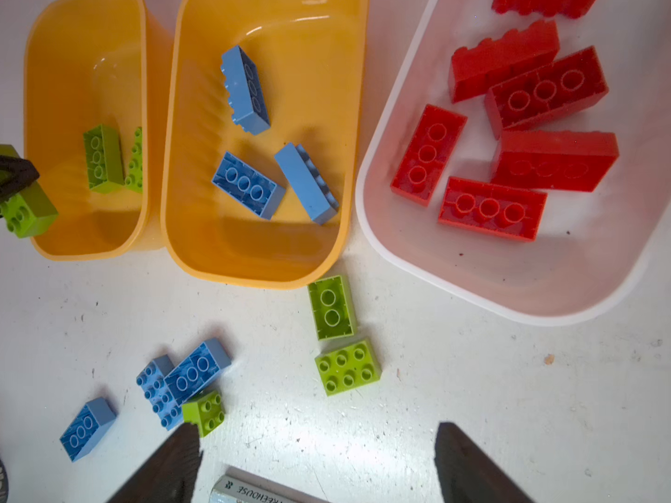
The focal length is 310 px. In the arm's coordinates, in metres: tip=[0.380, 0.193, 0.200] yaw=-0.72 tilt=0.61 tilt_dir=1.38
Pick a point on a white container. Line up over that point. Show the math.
White container: at (512, 294)
Spot straight below the gripper: (382, 335)
Error right in the image ≈ 0.099 m
Error up in the image ≈ 0.035 m
Image right, in the arm's axes = (cos(yaw), sin(yaw)) = (cos(-0.72), sin(-0.72)) = (0.752, -0.659)
Image up, in the arm's axes = (-sin(yaw), cos(yaw)) = (0.659, 0.752)
Move = error right * image right + error up * image up = 0.099 * (0.752, -0.659) + 0.035 * (0.659, 0.752) = (0.098, -0.039) m
Target = tip + move = (0.380, 0.193) + (0.098, -0.039) = (0.478, 0.154) m
Distance to move = sqrt(0.098^2 + (-0.039)^2) = 0.105 m
Lined up before the move (within 0.02 m)? 0.105 >= 0.02, so no
